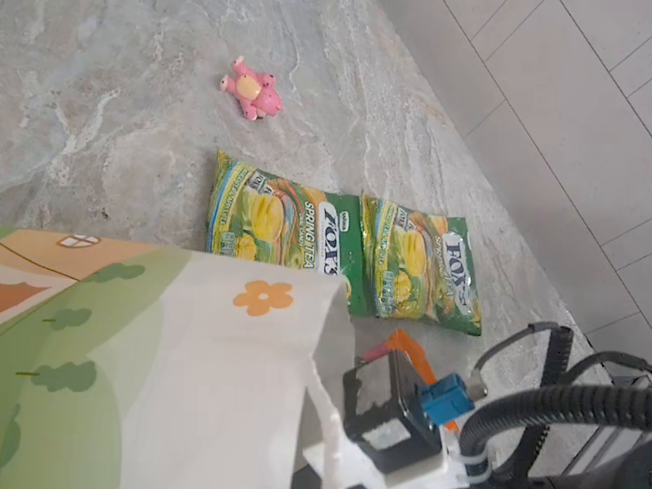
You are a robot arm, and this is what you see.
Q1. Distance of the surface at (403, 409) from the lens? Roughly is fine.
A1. Around 19 centimeters

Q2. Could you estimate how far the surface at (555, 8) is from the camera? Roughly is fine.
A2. Around 68 centimeters

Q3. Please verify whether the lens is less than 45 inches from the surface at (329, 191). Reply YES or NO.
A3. YES

